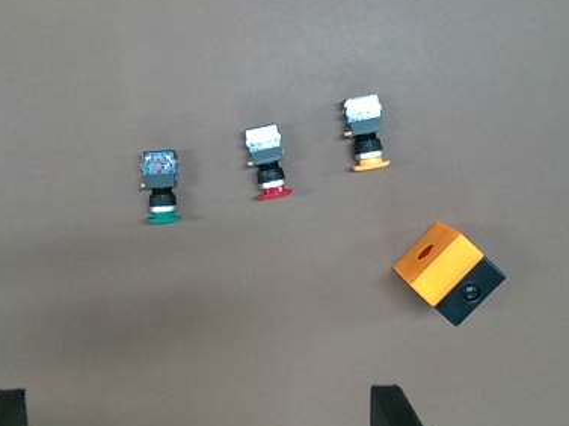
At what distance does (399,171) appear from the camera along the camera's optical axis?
2.145 feet

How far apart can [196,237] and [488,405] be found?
0.389m

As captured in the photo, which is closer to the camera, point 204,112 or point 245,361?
point 204,112

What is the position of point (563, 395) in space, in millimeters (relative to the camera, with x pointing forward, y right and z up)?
(707, 320, -209)

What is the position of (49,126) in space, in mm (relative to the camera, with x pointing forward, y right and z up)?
(623, -261, 96)

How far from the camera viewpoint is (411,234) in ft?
2.183

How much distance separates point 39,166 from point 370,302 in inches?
15.80

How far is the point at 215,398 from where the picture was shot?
26.91 inches

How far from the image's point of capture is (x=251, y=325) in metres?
0.672

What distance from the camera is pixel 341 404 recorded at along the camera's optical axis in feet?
2.276

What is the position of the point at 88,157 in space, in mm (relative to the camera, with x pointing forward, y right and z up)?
(631, -218, 61)

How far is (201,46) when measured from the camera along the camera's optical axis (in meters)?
0.620

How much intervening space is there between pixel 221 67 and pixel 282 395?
37.9cm

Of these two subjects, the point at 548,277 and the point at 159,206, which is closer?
the point at 159,206

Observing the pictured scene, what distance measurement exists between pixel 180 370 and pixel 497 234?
1.279ft

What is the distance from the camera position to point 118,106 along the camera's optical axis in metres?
0.625

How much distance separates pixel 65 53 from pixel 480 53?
450 mm

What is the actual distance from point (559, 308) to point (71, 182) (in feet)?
1.862

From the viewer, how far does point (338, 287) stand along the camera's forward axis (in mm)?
671

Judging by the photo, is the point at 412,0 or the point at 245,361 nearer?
the point at 412,0

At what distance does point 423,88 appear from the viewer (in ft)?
2.104
